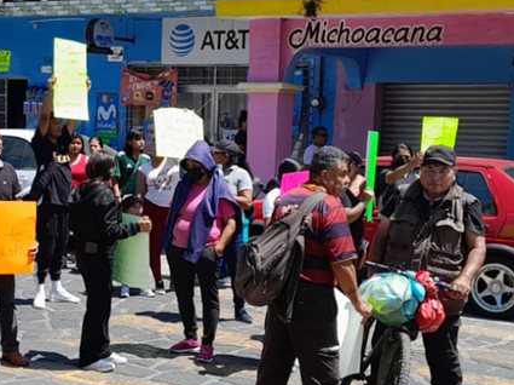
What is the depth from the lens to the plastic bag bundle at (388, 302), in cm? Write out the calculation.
Opposite edges: (359, 290), (425, 290)
Physical size across the line of sight ≈ 36.9 cm
Size in pixels = 425 - 359 = 66 px
Focal length ≈ 1000 px
Depth = focal length · physical size / size in pixels = 1000 · 36.9 / 66 = 559.1 cm
